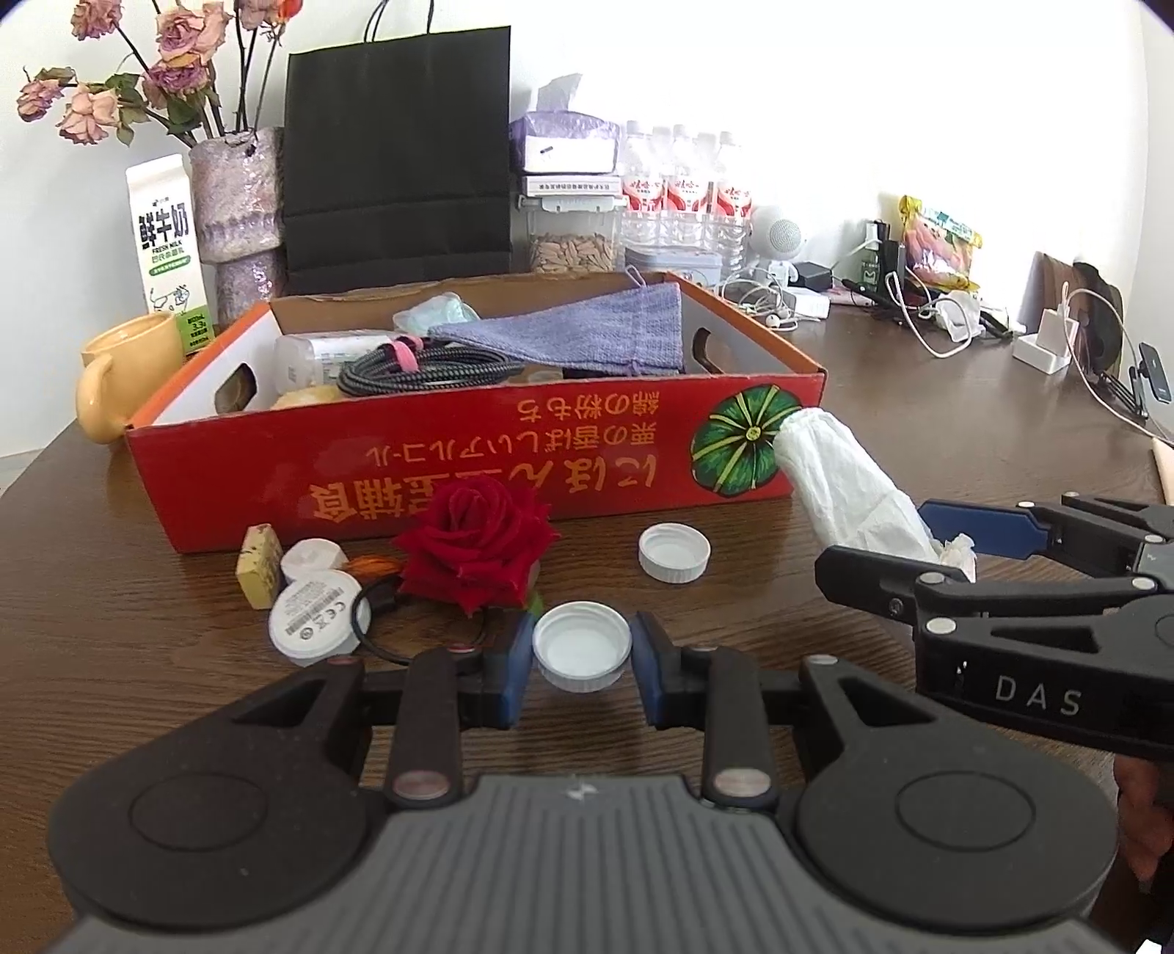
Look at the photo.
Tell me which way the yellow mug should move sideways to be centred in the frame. right
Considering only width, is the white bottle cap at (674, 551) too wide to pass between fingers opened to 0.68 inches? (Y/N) Y
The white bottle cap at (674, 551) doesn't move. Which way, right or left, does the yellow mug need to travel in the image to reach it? right
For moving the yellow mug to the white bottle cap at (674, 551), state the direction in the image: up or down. down
